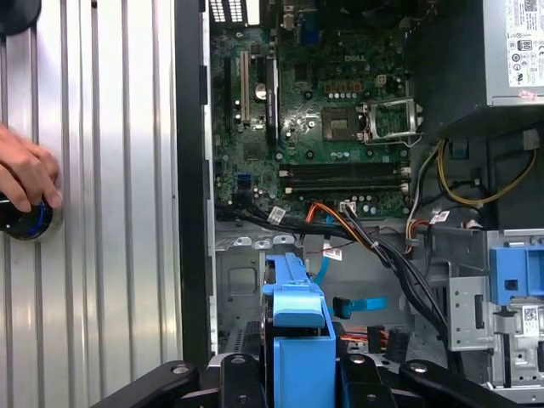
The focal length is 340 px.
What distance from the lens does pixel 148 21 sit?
0.44m

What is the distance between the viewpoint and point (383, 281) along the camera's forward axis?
41.9 centimetres

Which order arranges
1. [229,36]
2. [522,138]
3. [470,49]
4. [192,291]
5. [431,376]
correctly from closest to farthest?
[431,376] → [192,291] → [470,49] → [522,138] → [229,36]

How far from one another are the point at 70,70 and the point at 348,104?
0.36 metres

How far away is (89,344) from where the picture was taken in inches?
16.93

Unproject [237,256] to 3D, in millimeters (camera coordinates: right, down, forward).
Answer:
(-41, 61, 430)

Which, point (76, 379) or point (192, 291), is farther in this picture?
point (76, 379)

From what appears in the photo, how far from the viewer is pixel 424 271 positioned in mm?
366

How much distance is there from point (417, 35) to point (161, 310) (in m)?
0.47

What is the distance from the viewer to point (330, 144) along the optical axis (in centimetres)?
42.0

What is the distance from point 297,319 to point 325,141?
33.0cm

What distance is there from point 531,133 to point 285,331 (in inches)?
14.47

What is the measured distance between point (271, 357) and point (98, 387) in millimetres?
416

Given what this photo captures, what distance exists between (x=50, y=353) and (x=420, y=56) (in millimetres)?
591

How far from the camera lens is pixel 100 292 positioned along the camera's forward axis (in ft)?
1.42

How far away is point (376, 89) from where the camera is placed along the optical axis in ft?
1.38

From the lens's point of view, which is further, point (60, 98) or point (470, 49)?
point (60, 98)

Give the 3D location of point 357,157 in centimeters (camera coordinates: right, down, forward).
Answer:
(10.9, -6.3, 42.0)

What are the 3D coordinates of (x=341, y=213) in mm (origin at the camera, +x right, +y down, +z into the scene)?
(83, 7, 395)

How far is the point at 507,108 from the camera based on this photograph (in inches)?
11.34

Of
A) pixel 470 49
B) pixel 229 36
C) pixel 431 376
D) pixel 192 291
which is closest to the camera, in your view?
pixel 431 376

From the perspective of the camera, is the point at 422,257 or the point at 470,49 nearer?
the point at 470,49

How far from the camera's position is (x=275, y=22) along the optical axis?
1.328 ft
